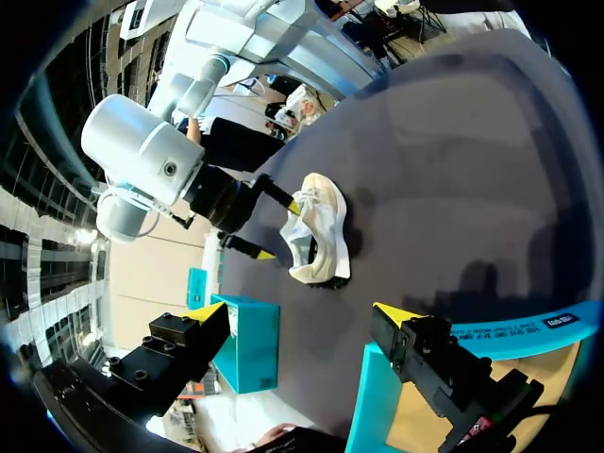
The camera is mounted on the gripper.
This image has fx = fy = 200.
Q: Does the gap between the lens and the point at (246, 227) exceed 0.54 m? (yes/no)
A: Yes
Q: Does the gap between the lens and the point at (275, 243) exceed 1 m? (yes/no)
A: No
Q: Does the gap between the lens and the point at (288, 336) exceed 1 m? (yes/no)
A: No
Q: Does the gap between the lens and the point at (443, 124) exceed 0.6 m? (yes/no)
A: No
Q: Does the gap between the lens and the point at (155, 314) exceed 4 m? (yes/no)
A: No
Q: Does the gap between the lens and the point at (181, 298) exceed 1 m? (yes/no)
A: Yes
